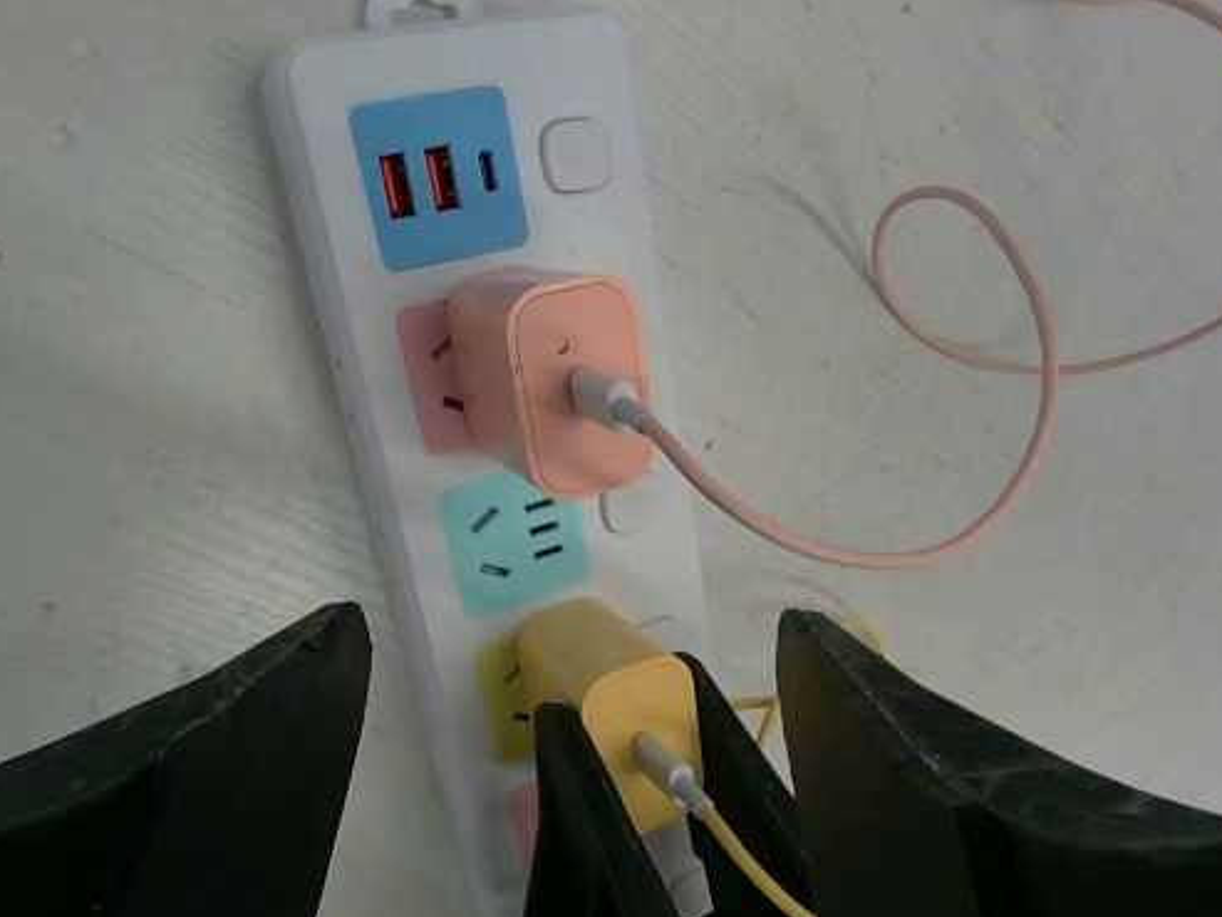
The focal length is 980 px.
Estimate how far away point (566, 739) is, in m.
0.222
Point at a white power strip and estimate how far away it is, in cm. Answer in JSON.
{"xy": [415, 135], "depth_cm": 21.8}
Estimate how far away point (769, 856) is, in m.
0.220
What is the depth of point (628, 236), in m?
0.252
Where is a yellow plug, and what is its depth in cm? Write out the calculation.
Location: (586, 660)
Opposite edges: (587, 731), (674, 656)
Size in the image = sqrt((674 - 587)^2 + (731 - 656)^2) = 115 px
Physical size: about 2.6 cm
Distance = focal length * physical size / size in the image = 980 * 2.6 / 115 = 22.2 cm
